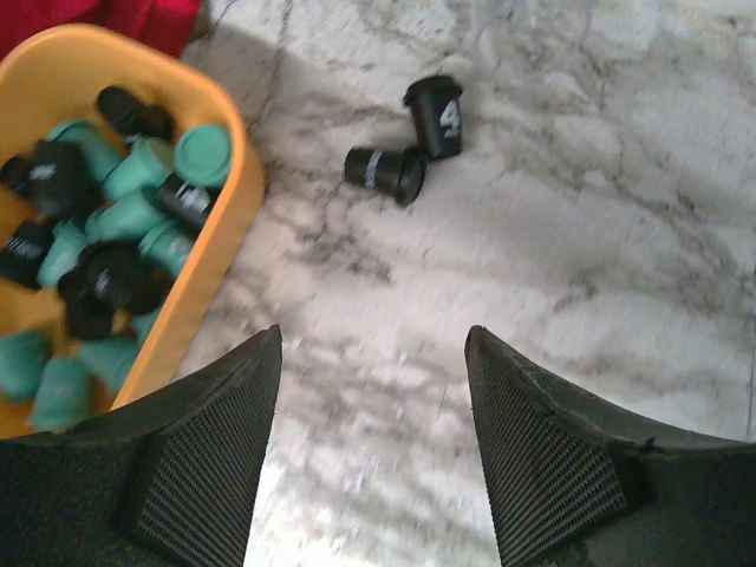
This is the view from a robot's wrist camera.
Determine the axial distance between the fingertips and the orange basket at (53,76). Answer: 186 mm forward.
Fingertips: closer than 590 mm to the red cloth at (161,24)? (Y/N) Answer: Y.
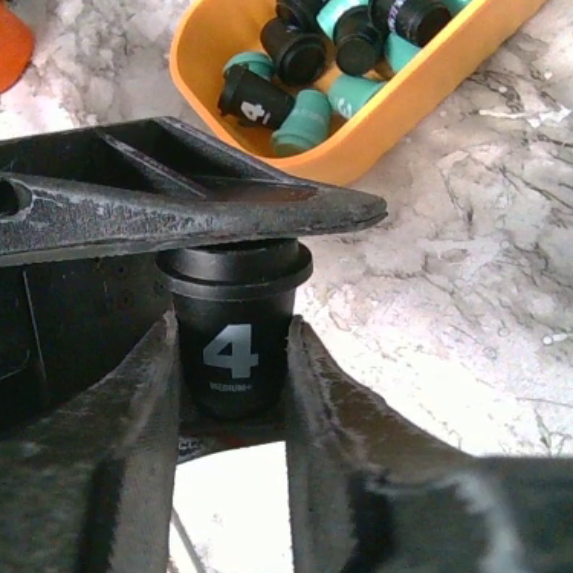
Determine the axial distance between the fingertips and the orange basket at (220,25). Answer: 306 mm forward.
